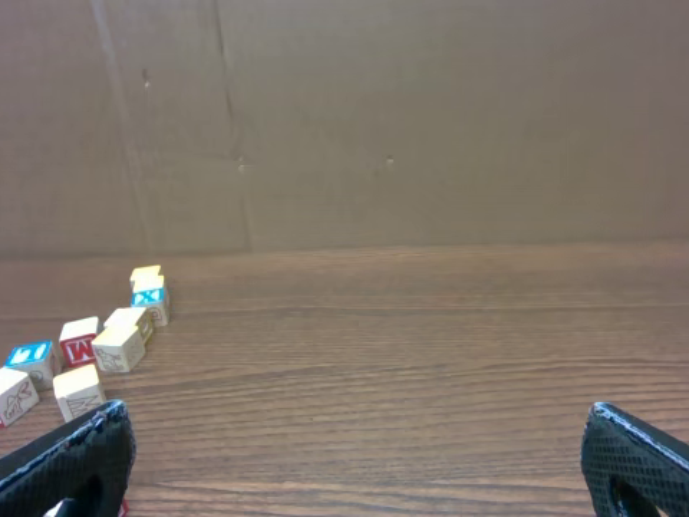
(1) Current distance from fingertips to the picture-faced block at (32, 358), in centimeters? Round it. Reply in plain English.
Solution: The picture-faced block at (32, 358) lies roughly 40 centimeters from the fingertips.
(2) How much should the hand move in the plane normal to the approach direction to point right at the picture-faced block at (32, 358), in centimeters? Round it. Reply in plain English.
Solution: To center the picture-faced block at (32, 358) on the tool axis, the gripper moves 27 centimeters to the left and 17 centimeters down.
